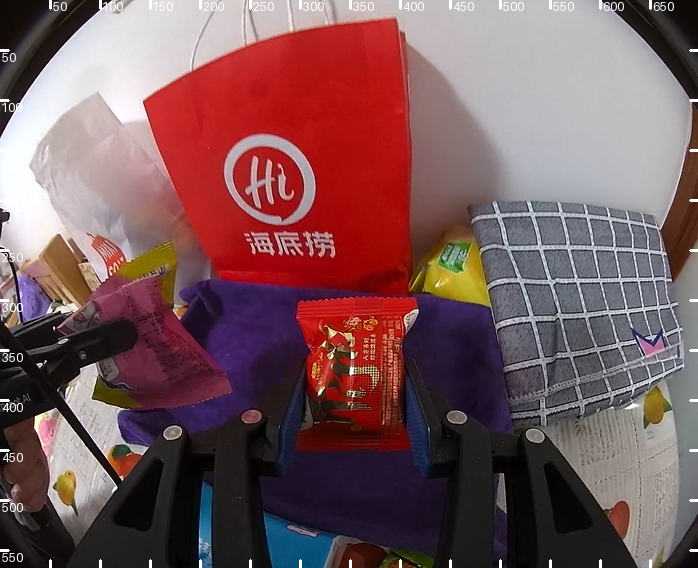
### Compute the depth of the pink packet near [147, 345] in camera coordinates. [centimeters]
Roughly 12.2 centimetres.

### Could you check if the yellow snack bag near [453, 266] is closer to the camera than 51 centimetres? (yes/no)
yes

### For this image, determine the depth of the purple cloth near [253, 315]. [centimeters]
29.6 centimetres, roughly.

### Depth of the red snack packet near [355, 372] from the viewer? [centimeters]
Estimated at 9.9 centimetres.

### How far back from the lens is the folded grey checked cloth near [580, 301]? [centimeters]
Estimated at 20.7 centimetres.

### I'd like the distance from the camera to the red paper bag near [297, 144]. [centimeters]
16.9 centimetres from the camera.

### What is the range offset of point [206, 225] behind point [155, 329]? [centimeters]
by 11.7 centimetres

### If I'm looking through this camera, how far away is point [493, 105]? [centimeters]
That's 19.6 centimetres.

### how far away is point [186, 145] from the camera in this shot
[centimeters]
Estimated at 17.3 centimetres.

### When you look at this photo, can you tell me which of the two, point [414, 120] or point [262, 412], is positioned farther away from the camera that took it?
That's point [414, 120].

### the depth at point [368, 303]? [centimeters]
About 12.0 centimetres.

